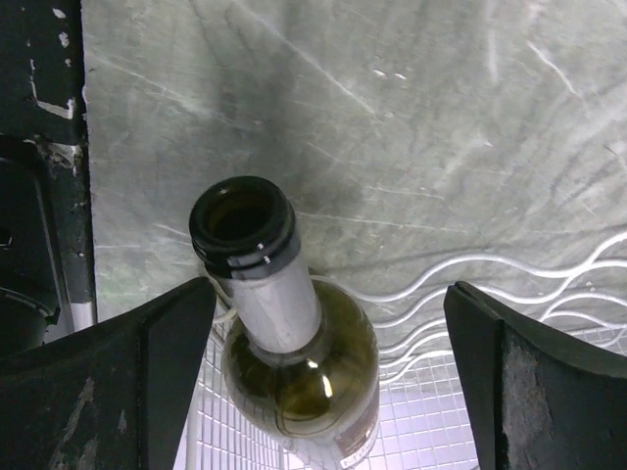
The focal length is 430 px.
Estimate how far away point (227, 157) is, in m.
0.151
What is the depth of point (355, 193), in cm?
17.8
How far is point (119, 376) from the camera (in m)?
0.087
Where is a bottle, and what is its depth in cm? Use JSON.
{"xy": [302, 348], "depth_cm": 16.1}
